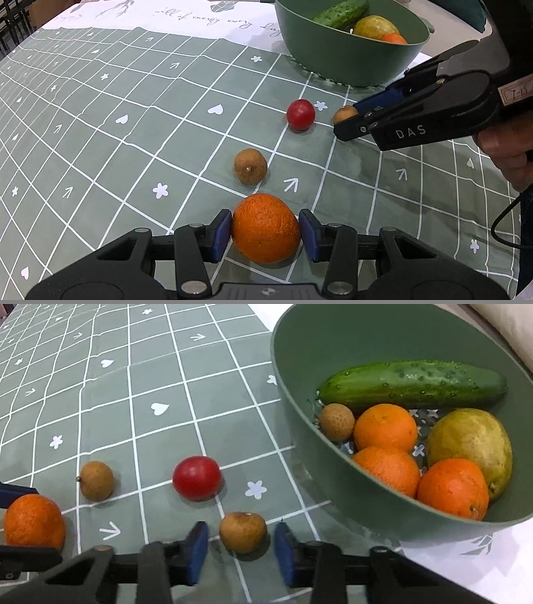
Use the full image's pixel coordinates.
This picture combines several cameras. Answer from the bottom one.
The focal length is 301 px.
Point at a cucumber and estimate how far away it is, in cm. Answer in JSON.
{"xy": [412, 384], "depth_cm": 17.6}
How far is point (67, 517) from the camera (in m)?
0.18
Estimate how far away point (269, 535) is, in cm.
17.4
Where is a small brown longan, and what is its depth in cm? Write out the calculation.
Pixel: (243, 531)
Opposite edges: (218, 533), (267, 533)
Span in the image = 267 - 218 = 49 px
True span ~ 2.6 cm
Distance from the camera = focal length * true span / span in the image = 301 * 2.6 / 49 = 16.0 cm
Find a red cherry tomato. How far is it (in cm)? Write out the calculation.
Pixel: (196, 478)
Opposite edges: (175, 489), (219, 468)
Span in the image = sqrt((219 - 175)**2 + (489 - 468)**2) = 49 px
True span ~ 3.0 cm
Distance from the camera = focal length * true span / span in the image = 301 * 3.0 / 49 = 18.4 cm
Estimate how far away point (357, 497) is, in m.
0.12
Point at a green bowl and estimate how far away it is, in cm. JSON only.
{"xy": [299, 357], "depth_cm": 18.7}
